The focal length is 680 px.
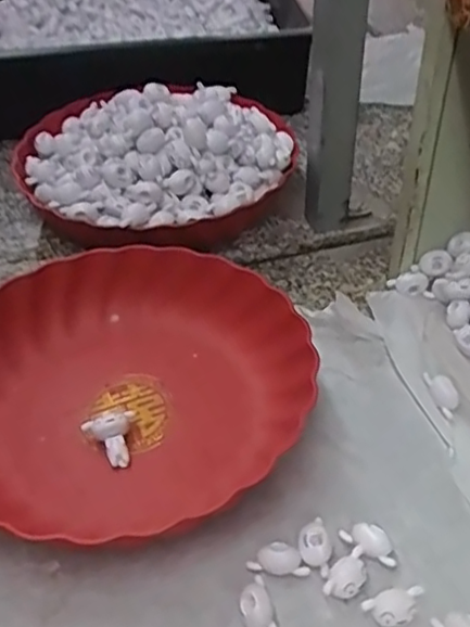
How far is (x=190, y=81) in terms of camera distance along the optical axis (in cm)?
69.6

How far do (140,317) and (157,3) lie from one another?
20.52 inches

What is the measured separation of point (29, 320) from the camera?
1.666 ft

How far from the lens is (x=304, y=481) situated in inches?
16.18

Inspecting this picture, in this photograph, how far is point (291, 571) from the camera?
366 mm

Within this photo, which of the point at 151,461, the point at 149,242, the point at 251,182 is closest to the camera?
the point at 151,461

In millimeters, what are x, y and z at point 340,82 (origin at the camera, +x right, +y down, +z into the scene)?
(80, -173, 527)

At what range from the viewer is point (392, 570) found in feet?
1.211

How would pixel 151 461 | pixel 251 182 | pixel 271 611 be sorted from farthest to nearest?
pixel 251 182 > pixel 151 461 > pixel 271 611

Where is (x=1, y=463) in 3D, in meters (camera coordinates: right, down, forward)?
(-0.149, 0.096, 0.434)

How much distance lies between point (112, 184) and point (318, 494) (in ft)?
0.991

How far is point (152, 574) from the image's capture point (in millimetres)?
371

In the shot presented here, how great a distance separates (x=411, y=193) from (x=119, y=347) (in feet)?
0.794

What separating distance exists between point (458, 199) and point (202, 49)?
0.323 meters

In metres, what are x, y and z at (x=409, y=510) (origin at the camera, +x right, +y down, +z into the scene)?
(0.104, 0.117, 0.397)

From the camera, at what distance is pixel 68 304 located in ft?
1.715

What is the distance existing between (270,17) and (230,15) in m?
0.055

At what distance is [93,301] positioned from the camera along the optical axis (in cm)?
53.1

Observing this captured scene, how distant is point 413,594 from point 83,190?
0.401 meters

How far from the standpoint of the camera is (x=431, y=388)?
17.97 inches

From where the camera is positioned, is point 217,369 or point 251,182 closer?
point 217,369

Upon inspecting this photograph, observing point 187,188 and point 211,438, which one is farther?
point 187,188
